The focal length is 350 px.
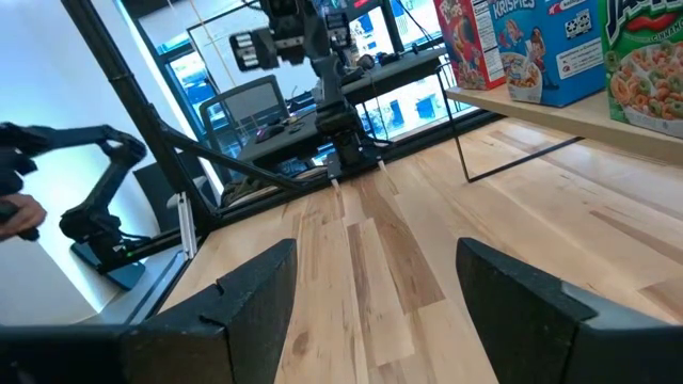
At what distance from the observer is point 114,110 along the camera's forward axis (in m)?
3.226

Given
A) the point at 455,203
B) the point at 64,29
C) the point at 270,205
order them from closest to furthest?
the point at 455,203 < the point at 270,205 < the point at 64,29

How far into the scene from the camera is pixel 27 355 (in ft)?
0.117

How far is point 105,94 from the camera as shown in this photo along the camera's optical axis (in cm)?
317.3

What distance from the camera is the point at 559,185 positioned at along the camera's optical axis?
437 mm

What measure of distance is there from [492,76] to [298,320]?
14.04 inches

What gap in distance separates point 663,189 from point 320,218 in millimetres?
470

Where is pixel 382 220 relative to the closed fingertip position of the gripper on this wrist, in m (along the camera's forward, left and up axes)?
(0.425, -0.042, -0.025)

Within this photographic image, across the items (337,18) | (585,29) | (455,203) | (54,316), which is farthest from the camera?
(54,316)

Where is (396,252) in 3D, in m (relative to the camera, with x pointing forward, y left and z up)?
(0.442, -0.061, -0.076)

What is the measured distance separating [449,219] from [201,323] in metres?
0.437

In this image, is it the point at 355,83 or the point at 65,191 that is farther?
the point at 65,191

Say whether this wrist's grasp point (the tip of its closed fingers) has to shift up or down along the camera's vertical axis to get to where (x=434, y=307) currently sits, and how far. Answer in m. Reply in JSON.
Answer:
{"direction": "down", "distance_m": 0.093}

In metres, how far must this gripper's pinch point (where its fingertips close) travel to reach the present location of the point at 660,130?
0.170

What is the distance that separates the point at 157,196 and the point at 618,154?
3.831m

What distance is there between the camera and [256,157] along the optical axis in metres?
1.128

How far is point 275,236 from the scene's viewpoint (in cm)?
63.3

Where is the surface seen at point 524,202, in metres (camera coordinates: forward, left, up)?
(0.433, -0.220, -0.012)

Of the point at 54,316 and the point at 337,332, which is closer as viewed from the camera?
the point at 337,332

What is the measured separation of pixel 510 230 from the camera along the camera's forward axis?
39.4 centimetres

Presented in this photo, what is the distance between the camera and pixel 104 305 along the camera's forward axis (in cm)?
283.9

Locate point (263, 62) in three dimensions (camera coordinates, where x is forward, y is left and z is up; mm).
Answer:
(524, 130, 197)

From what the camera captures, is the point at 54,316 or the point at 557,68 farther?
the point at 54,316

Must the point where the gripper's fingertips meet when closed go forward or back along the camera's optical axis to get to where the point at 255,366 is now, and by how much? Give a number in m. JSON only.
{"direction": "back", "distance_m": 0.036}

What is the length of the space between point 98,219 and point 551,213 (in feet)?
2.860

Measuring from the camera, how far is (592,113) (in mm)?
231

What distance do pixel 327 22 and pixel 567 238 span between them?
1.441 feet
